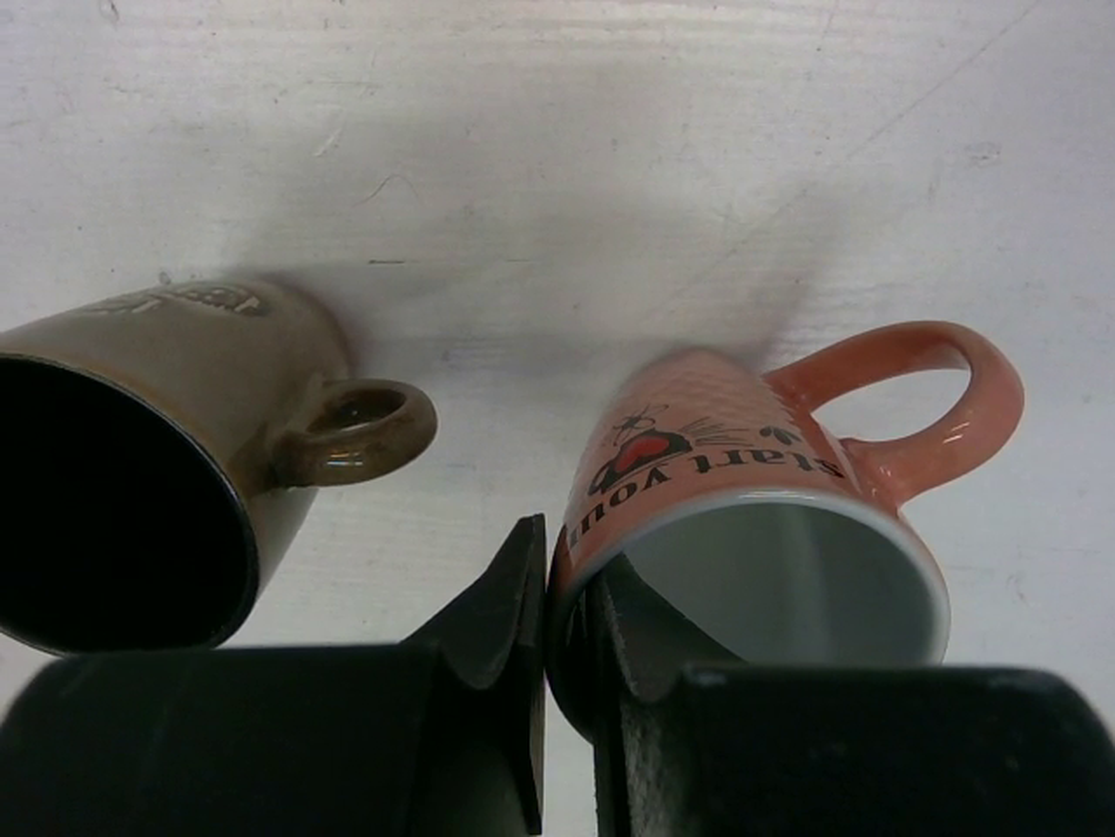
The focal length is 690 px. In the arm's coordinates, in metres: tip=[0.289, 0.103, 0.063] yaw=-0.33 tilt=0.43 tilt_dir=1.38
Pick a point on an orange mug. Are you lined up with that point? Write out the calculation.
Orange mug: at (750, 574)
Spot straight below the gripper: (565, 511)
Offset right in the image ≈ 0.041 m
Offset up in the image ≈ -0.010 m
Image right, in the arm's axes = (cos(yaw), sin(yaw)) = (cos(-0.33), sin(-0.33)) = (0.946, -0.324)
Image up, in the arm's axes = (-sin(yaw), cos(yaw)) = (0.324, 0.946)
Move = offset right · image right + offset up · image up = 0.041 · (0.946, -0.324) + (-0.010) · (0.324, 0.946) = (0.036, -0.023) m
Goal = tip + move = (0.289, 0.103) + (0.036, -0.023) = (0.325, 0.080) m
Distance to move = √(0.036² + (-0.023)²) = 0.043 m
Lined up (within 0.02 m)? 0.043 ≥ 0.02, so no
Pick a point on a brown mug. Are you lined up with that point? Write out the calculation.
Brown mug: at (176, 422)
Spot straight below the gripper: (565, 511)
Offset right in the image ≈ -0.059 m
Offset up in the image ≈ 0.036 m
Image right, in the arm's axes = (cos(yaw), sin(yaw)) = (cos(-0.33), sin(-0.33)) = (0.946, -0.324)
Image up, in the arm's axes = (-sin(yaw), cos(yaw)) = (0.324, 0.946)
Move = offset right · image right + offset up · image up = -0.059 · (0.946, -0.324) + 0.036 · (0.324, 0.946) = (-0.044, 0.053) m
Goal = tip + move = (0.289, 0.103) + (-0.044, 0.053) = (0.245, 0.156) m
Distance to move = √((-0.044)² + 0.053²) = 0.069 m
Lined up (within 0.02 m)? 0.069 ≥ 0.02, so no
